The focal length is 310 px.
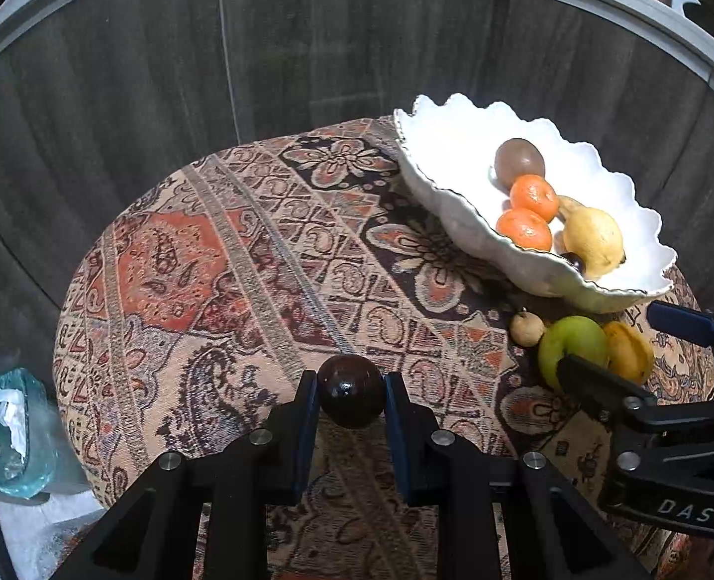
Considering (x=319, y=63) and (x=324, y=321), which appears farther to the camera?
(x=319, y=63)

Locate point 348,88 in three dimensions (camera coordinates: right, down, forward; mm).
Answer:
(-11, -295, 380)

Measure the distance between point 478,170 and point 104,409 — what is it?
0.371 metres

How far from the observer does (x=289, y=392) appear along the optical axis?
0.152 meters

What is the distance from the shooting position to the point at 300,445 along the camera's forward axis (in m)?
0.074

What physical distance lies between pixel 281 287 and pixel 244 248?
4.8 cm

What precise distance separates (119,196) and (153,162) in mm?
68

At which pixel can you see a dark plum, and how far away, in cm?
[351, 390], 10.4 cm

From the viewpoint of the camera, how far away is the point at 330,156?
0.968 ft

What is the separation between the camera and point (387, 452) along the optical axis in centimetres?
13.5

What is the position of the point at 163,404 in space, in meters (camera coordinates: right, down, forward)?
(-0.107, 0.063, 0.137)

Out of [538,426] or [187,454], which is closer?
[187,454]

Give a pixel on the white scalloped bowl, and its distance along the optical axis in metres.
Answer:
(435, 134), 0.266 metres

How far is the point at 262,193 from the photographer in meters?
0.252

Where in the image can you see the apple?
[571, 343]

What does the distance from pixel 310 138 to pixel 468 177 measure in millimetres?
182

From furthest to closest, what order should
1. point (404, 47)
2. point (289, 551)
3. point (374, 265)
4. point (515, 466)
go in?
point (404, 47), point (374, 265), point (289, 551), point (515, 466)

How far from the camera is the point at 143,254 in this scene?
0.201 metres

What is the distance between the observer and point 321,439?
13.7cm

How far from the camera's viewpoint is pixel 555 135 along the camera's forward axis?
28.2 cm

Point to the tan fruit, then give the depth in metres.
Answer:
(528, 329), 0.168 metres
